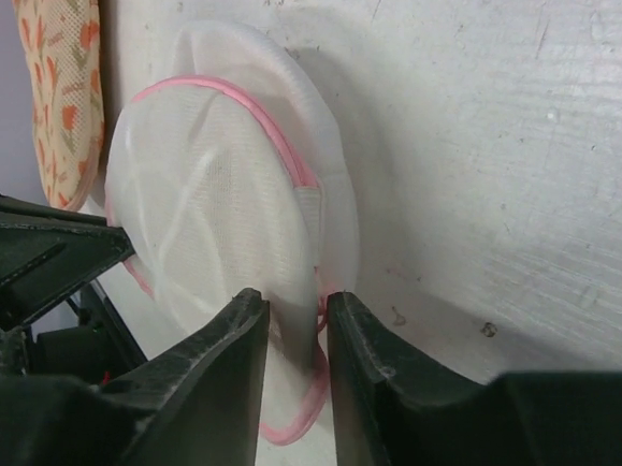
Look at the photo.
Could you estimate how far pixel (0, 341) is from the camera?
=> That's 9.0 inches.
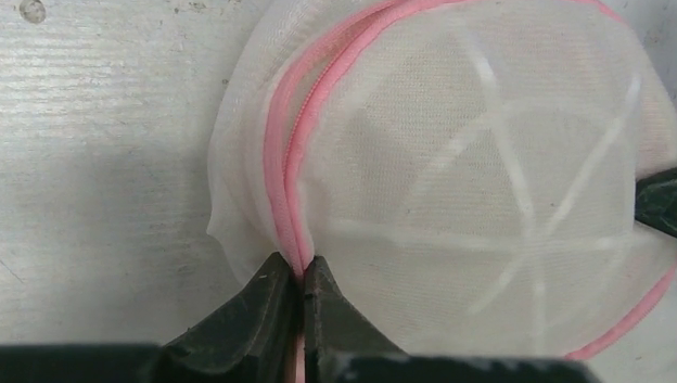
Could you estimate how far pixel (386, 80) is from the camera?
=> That's 5.5 inches.
